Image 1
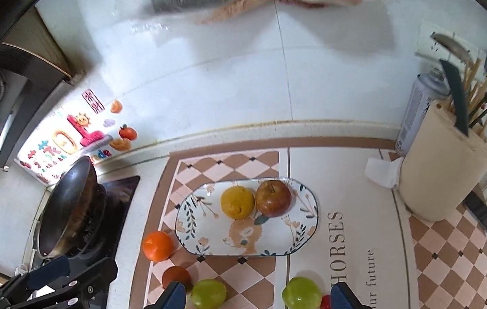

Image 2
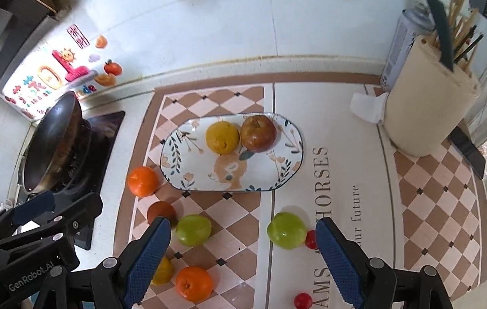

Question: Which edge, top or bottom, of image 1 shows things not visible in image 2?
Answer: top

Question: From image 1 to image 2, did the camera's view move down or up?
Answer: down

